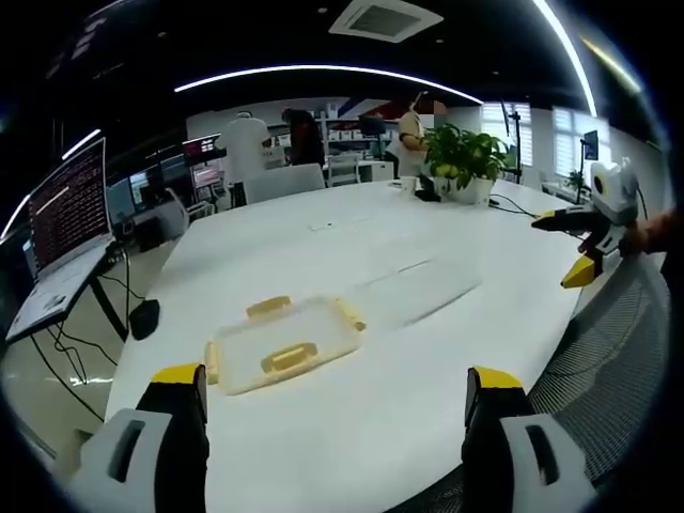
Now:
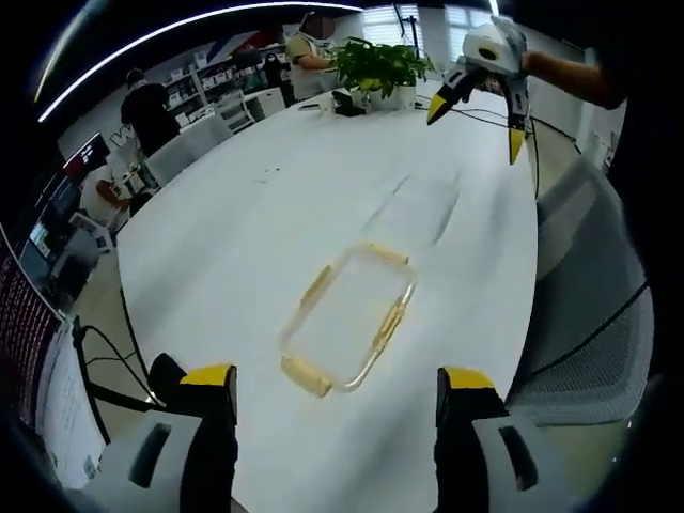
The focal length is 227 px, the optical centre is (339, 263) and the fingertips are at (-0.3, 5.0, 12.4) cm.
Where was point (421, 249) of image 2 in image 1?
[387, 325]
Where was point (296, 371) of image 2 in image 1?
[208, 355]
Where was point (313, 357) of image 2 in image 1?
[227, 357]
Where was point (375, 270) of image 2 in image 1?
[327, 323]
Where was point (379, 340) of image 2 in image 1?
[272, 369]
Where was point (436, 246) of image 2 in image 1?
[404, 328]
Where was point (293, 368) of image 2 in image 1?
[208, 351]
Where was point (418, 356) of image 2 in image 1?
[303, 403]
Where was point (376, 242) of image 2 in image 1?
[346, 300]
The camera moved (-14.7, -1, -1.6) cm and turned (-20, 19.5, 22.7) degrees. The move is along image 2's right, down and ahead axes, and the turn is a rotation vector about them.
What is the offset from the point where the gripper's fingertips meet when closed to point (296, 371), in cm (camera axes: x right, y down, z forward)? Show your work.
In image 1: (208, 355)
Lens distortion: too large to triangulate
Depth ~ 22.4 cm
Right of the camera ~ -4.6 cm
Down from the camera ~ 11.7 cm
Offset = (right, down, depth) - fingertips = (-4.6, 11.7, 22.4) - (-0.3, 5.0, 12.4) = (-4.3, 6.7, 10.0) cm
Between the fingers? no
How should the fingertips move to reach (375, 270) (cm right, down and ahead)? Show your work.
In image 1: (327, 323)
Lens distortion: small
With the camera's turn undone = (327, 323) rotated by (20, -19.5, -22.7) degrees = (258, 261)
Disparity in x = 258 - 375 = -117 px
Pixels from centre = 258 - 339 = -81 px
Depth = (focal length * move right - pixels from centre * move ahead) / disparity = (227 * (-14.7) - (-81) * (-1.6)) / (-117) = (-3336.9 - 129.6) / (-117) = -3466.5 / (-117) = 29.6 cm
Right of the camera = (x - centre x) * depth / focal length = (375 - 339) * 29.6 / 227 = 4.7 cm
Down from the camera = (y - centre y) * depth / focal length = (270 - 263) * 29.6 / 227 = 0.9 cm
Offset = (right, down, depth) - fingertips = (4.7, 0.9, 29.6) - (-0.3, 5.0, 12.4) = (5.0, -4.1, 17.2) cm
Between the fingers? no
